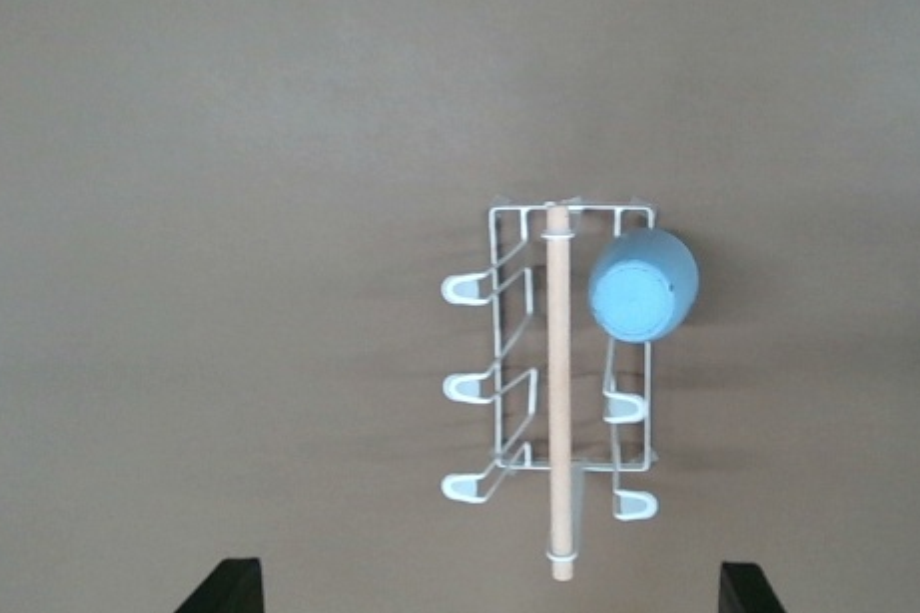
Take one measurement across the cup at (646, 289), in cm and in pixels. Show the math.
Actual size ≈ 6.9 cm
Edge pixels: (605, 248), (680, 323)
Size in the image = √((680 - 605)² + (323 - 248)²) = 106 px
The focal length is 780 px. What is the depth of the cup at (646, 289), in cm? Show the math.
Distance = focal length × actual size / size in the image = 780 × 6.9 / 106 = 50.8 cm
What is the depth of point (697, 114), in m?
0.618
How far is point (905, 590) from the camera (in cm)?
68.4
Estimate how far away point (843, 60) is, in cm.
59.9
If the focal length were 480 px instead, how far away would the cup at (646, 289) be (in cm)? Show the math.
Distance = focal length × actual size / size in the image = 480 × 6.9 / 106 = 31.2 cm
